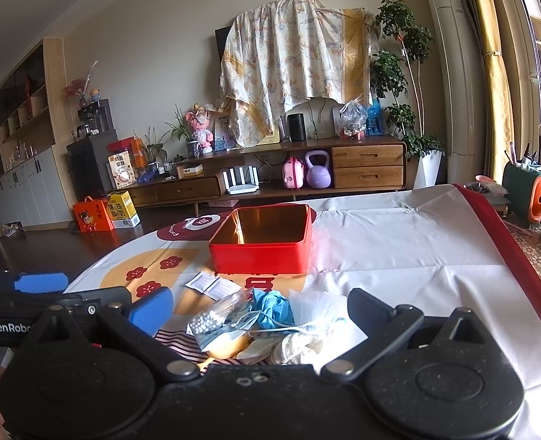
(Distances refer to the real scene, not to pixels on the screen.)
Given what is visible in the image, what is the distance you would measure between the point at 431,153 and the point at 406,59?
0.676 meters

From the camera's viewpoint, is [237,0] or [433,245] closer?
[433,245]

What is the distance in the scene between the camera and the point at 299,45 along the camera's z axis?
1.646m

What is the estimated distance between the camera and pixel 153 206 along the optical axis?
222.2 centimetres

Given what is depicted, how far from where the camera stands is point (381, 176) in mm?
1718

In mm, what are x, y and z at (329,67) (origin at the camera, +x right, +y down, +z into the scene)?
(428, -1078, 1665)

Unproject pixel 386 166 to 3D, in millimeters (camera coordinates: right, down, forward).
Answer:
(785, -364, 1683)

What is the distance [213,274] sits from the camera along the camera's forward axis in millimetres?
506

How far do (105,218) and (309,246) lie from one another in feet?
7.436

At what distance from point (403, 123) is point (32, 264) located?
3367mm

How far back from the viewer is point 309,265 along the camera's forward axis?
491 millimetres

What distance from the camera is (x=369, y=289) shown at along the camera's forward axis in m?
0.396

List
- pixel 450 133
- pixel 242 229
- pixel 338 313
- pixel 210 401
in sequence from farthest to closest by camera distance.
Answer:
pixel 450 133
pixel 242 229
pixel 338 313
pixel 210 401

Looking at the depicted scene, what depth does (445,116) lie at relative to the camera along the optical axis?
1.572 m

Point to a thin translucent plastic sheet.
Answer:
(314,306)

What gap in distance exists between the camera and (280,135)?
2029mm

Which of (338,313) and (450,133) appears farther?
(450,133)

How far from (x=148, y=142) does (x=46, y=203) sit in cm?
169.5
